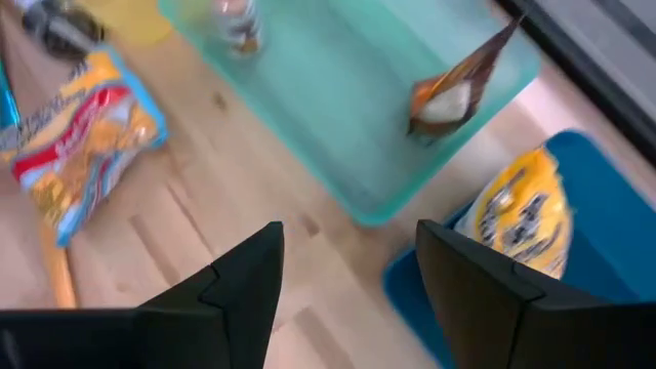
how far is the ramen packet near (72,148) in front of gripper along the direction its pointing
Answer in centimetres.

About 15.3 centimetres along the axis.

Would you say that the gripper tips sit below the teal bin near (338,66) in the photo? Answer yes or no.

Yes.

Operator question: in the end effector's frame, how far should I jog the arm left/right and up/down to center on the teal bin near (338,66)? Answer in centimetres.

Move the gripper 0.1 centimetres to the right and 4.7 centimetres up.

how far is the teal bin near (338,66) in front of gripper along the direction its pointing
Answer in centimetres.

About 24.2 centimetres along the axis.

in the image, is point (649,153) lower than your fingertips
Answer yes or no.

No.

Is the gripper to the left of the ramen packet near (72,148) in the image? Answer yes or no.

No.

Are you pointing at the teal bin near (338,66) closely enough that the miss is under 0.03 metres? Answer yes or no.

No.

